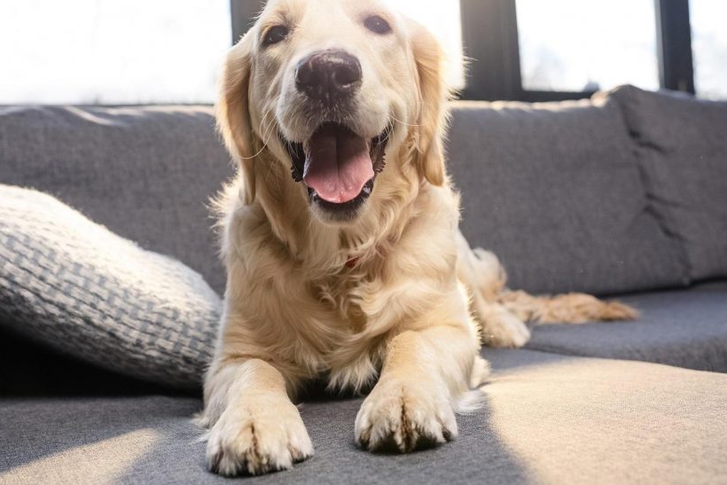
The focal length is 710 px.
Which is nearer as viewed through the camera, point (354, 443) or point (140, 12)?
point (354, 443)

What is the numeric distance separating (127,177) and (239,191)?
2.14 feet

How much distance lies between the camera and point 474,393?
136 cm

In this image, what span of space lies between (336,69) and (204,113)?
120cm

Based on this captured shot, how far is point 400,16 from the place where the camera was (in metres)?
1.70

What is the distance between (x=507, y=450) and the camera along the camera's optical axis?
927 mm

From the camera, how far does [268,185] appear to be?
5.19ft

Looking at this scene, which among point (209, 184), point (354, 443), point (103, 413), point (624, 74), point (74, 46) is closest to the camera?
point (354, 443)

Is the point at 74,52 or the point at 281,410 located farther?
the point at 74,52

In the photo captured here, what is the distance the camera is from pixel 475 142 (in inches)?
106

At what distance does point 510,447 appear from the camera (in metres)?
0.94

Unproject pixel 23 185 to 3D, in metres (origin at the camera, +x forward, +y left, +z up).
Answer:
(2.03, 0.97, 0.16)

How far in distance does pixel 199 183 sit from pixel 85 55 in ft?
3.29

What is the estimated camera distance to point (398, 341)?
135 cm

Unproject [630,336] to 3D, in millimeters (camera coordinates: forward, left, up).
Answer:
(1870, -697, -245)

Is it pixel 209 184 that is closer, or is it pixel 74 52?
pixel 209 184

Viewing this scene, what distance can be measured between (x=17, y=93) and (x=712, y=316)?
2.55m

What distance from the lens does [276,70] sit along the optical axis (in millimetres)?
1547

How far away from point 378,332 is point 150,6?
211cm

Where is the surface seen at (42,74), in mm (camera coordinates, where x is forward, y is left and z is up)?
(2771, 1254, 657)

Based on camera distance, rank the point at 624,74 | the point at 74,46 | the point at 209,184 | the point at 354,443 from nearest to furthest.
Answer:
1. the point at 354,443
2. the point at 209,184
3. the point at 74,46
4. the point at 624,74

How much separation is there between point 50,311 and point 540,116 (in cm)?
212

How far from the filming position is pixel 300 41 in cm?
150
